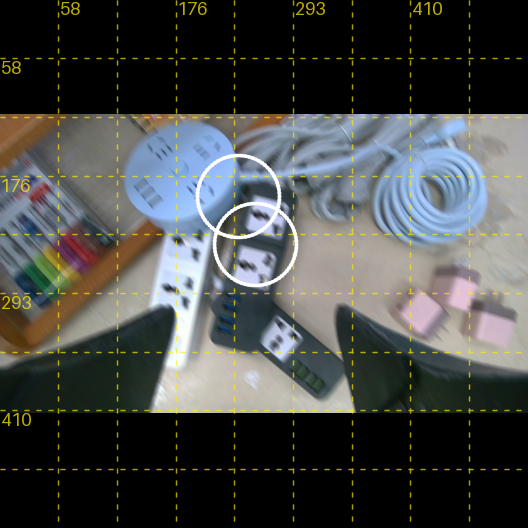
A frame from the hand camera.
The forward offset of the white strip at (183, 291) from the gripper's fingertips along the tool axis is 8.1 cm.
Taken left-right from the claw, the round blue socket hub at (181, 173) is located 7.2 cm left.
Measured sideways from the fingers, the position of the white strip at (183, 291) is 7.7 cm left.
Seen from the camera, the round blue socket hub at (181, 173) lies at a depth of 24.5 cm.
